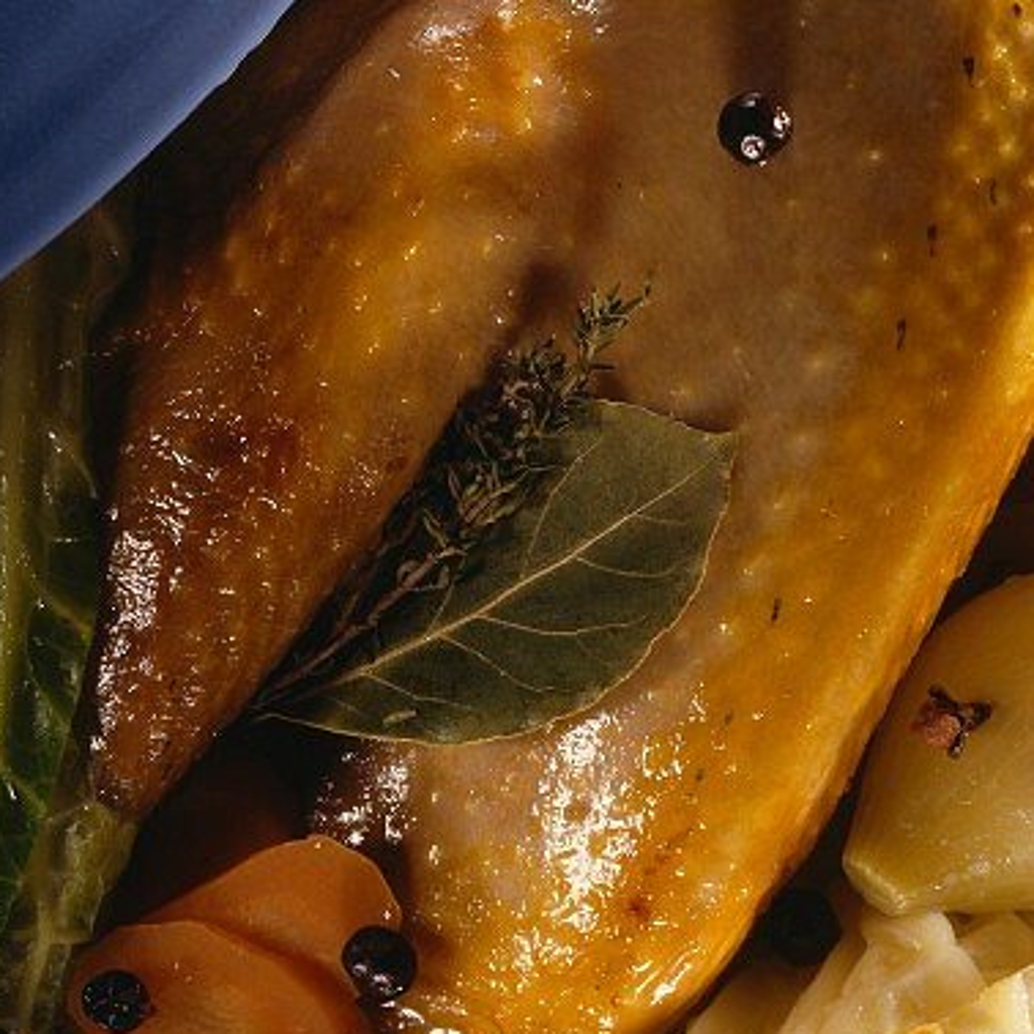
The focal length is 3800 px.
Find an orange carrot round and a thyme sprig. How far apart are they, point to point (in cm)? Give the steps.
Orange carrot round: pixel (214, 1021), depth ≈ 46.2 cm
Thyme sprig: pixel (458, 493), depth ≈ 45.3 cm
Offset across the image ≈ 7.1 cm
Depth offset = 46.2 - 45.3 = 0.9 cm
Straight-line distance = sqrt(offset across the image^2 + depth offset^2) = sqrt(7.1^2 + 0.9^2) = 7.2 cm
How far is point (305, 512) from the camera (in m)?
0.45
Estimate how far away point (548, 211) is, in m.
0.45
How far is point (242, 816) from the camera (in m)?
0.47
